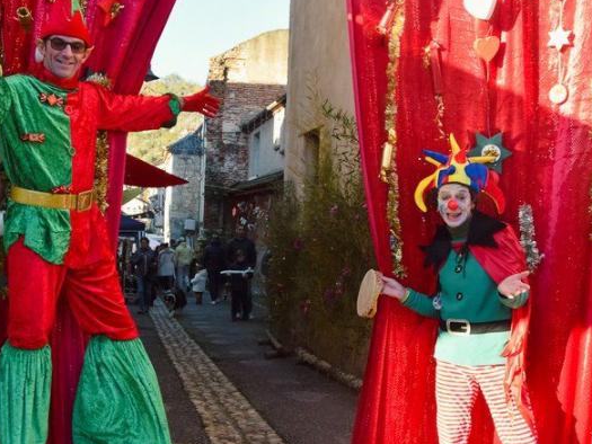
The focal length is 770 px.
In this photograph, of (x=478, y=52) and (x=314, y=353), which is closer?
(x=478, y=52)

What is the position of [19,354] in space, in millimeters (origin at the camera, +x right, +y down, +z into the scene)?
(-1095, 525, 3015)

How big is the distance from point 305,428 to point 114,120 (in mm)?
2766

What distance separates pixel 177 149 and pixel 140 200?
552 inches

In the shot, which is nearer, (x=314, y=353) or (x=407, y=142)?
(x=407, y=142)

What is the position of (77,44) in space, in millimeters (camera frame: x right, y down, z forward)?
(-888, -721, 3093)

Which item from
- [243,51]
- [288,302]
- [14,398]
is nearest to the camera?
[14,398]

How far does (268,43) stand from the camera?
25.8 meters

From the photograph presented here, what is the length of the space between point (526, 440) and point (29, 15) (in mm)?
2717

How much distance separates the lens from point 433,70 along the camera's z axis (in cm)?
347

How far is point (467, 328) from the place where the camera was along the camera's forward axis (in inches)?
125

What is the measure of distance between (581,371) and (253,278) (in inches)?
410

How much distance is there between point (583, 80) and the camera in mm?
3428

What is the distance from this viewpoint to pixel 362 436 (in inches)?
135

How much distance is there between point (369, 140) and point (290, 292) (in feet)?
17.6

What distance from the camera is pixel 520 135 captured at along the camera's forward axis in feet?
11.4

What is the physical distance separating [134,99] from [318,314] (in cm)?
448

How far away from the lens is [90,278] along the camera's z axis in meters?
3.18

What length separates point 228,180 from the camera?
24.9 meters

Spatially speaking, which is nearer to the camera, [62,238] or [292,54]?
[62,238]

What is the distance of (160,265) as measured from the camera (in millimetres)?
14779

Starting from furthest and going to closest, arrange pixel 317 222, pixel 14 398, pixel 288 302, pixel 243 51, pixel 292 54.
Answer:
pixel 243 51
pixel 292 54
pixel 288 302
pixel 317 222
pixel 14 398

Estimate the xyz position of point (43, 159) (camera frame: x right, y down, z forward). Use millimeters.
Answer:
(-1017, -252, 3065)
